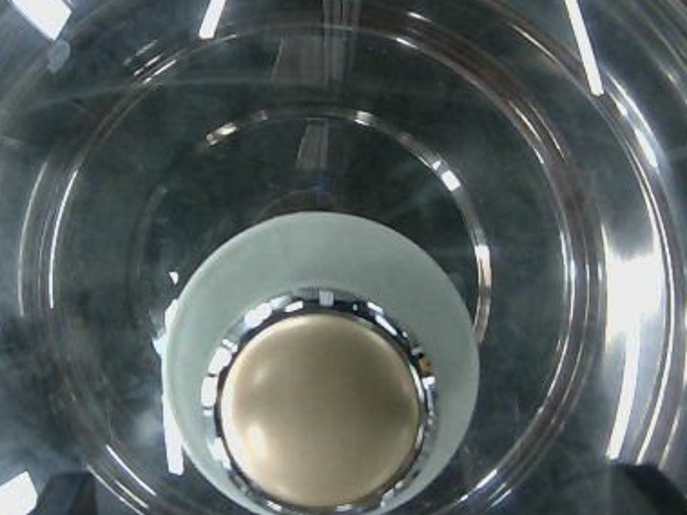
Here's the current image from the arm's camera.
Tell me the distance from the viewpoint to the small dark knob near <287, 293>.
This image doesn't seem to have a small dark knob in it.
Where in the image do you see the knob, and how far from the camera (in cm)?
<325, 416>, 14.8 centimeters
